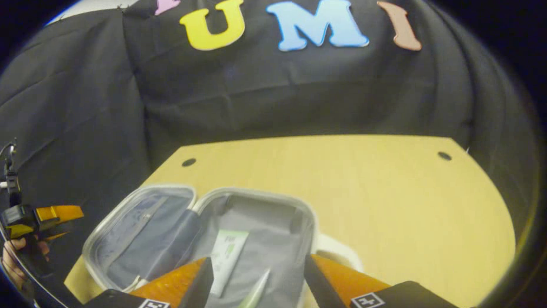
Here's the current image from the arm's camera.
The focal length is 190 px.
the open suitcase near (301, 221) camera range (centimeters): 28.4
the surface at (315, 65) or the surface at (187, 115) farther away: surface at (187, 115)
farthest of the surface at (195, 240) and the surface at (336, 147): surface at (336, 147)
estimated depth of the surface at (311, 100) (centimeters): 68.5
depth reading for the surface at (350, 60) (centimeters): 56.4
